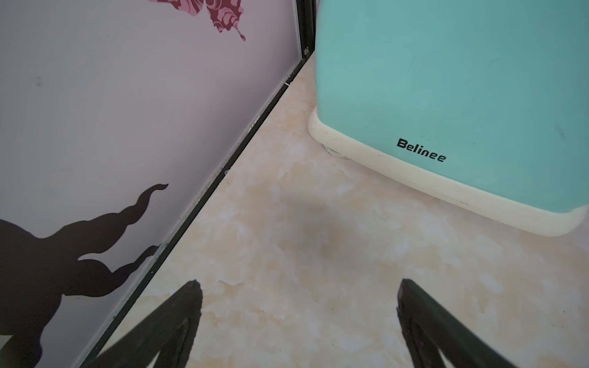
<question>For the mint toaster at (452,85), what's the left/right correction for the gripper?</question>
<answer>right: 4.0 inches</answer>
<question>What's the depth of the mint toaster at (452,85) in this frame?</question>
<answer>5.2 inches</answer>
<question>In the wrist camera, up or down from the end effector centerline, how far is the mint toaster at (452,85)?</question>
<answer>up: 3.1 inches</answer>
